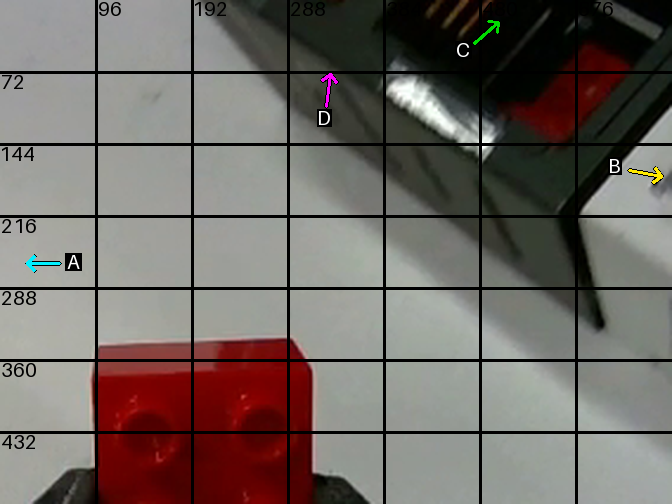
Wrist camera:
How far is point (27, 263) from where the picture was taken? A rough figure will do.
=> ~491 mm.
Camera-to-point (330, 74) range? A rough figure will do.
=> ~319 mm.
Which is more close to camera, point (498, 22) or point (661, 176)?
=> Point (661, 176).
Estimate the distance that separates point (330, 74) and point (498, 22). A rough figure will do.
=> ~78 mm.
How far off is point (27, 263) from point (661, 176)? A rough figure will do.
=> ~342 mm.
